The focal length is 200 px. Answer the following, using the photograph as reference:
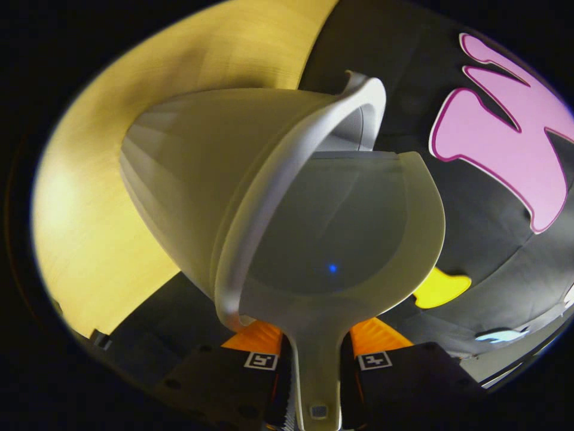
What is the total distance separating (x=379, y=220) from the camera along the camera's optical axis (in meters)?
0.140

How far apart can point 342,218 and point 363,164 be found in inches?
2.27

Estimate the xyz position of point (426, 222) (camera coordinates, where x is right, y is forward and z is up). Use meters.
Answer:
(0.105, 0.118, -0.006)

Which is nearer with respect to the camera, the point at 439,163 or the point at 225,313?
the point at 225,313

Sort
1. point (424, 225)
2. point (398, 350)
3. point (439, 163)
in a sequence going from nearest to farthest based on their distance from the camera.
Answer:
point (398, 350) → point (424, 225) → point (439, 163)

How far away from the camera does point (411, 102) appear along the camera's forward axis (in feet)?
0.616

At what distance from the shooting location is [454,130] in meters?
0.164

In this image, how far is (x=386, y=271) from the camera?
125 mm

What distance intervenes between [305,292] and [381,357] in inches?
3.44

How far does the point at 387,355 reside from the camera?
0.053 m

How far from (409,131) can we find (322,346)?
313 millimetres

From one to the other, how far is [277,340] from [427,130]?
0.325 m

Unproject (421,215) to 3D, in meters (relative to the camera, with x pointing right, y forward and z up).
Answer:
(0.104, 0.122, 0.000)

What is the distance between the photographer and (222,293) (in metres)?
0.066

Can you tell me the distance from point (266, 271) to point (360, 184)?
0.113 m

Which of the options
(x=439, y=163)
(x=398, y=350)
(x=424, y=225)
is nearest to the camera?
(x=398, y=350)

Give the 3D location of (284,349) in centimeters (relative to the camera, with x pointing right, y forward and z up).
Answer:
(-0.5, 7.6, -7.8)

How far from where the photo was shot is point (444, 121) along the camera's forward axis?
0.553ft

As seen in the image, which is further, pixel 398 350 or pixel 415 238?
pixel 415 238

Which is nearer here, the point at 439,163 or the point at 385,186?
the point at 385,186

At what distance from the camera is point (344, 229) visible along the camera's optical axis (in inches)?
5.79

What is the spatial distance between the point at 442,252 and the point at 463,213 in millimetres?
92

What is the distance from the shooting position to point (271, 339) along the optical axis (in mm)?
85
